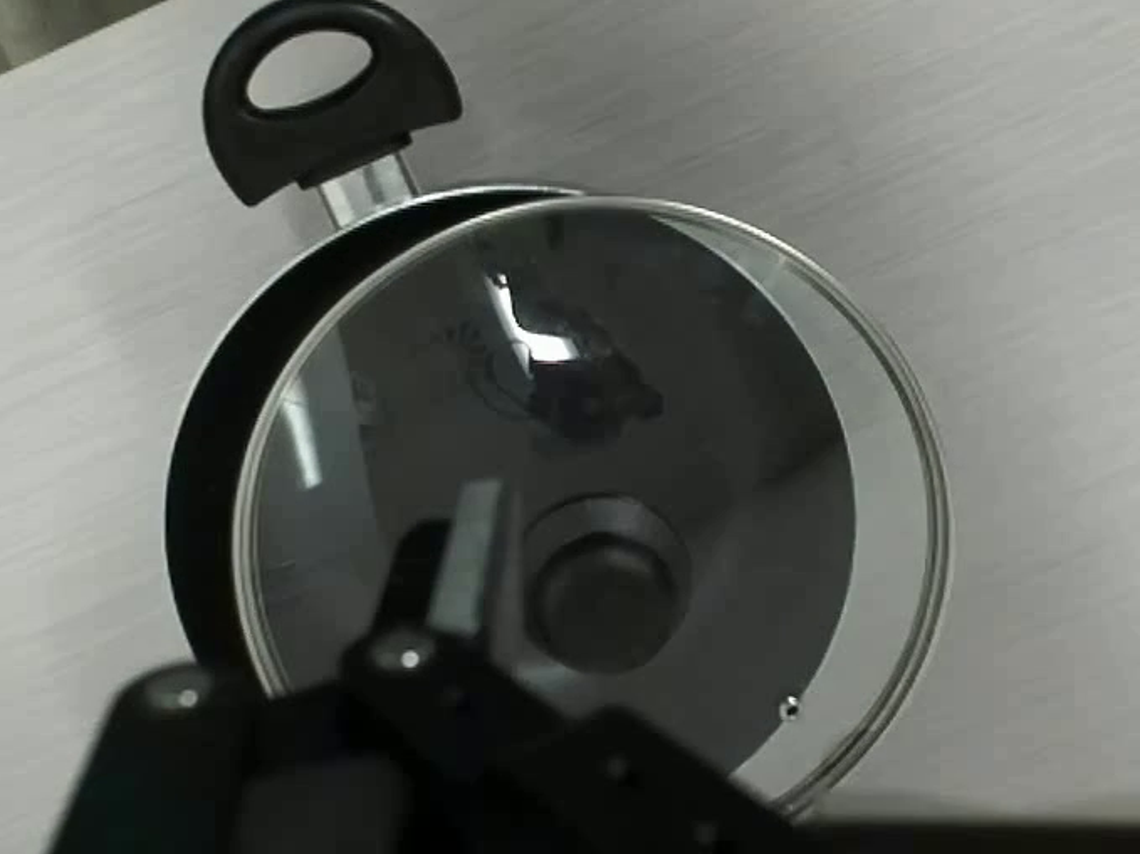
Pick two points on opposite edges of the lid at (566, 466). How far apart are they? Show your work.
Physical size ≈ 23.3 cm
Edge pixels: (267, 399), (946, 553)
Size in pixels = sqrt((946 - 267)^2 + (553 - 399)^2) = 696 px
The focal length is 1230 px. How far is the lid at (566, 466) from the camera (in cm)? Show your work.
Distance = focal length * physical size / size in pixels = 1230 * 23.3 / 696 = 41.2 cm
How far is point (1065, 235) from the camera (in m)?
0.53
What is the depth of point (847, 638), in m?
0.42
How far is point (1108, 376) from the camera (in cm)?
54.9
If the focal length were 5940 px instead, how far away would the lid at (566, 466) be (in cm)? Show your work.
Distance = focal length * physical size / size in pixels = 5940 * 23.3 / 696 = 198.9 cm
